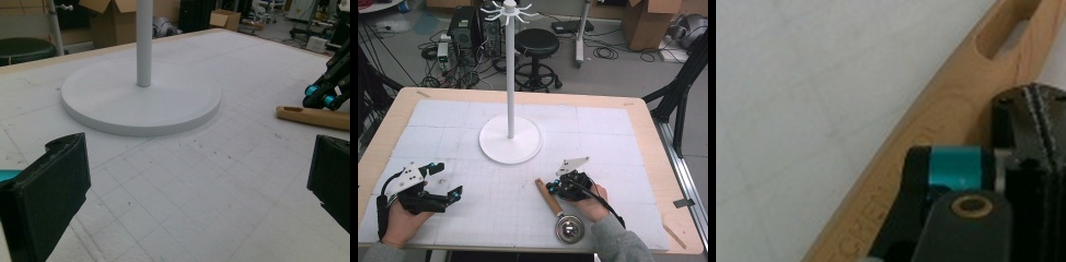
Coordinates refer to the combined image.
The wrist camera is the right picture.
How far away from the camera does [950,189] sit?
0.235 feet

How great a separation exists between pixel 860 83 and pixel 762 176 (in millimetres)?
32

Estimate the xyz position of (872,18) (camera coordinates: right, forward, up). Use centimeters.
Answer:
(-0.5, 13.2, 3.0)

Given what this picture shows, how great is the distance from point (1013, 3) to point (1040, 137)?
43mm

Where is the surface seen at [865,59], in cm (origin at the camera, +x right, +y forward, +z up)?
(-0.6, 12.7, 1.8)

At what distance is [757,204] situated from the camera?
119 millimetres

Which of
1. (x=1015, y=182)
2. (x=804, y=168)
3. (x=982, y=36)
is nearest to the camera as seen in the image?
(x=1015, y=182)

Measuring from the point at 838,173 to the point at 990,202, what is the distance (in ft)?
0.195

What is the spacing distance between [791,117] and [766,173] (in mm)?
15

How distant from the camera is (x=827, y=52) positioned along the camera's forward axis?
0.131m

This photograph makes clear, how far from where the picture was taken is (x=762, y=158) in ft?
0.405

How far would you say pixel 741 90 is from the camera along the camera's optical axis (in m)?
0.132

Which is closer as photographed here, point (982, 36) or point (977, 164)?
point (977, 164)

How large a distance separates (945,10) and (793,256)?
0.070 m

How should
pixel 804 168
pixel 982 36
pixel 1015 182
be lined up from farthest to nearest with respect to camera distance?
pixel 804 168 → pixel 982 36 → pixel 1015 182

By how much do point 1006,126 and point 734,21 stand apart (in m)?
0.088

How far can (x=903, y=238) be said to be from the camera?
68 millimetres

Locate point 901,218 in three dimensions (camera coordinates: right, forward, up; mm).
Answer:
(2, 70, -12)

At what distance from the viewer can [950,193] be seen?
0.065 metres

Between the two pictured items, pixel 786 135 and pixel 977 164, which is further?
pixel 786 135

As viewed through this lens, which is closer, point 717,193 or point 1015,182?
point 1015,182

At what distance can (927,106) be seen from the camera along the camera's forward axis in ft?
0.299

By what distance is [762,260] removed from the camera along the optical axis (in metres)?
0.114
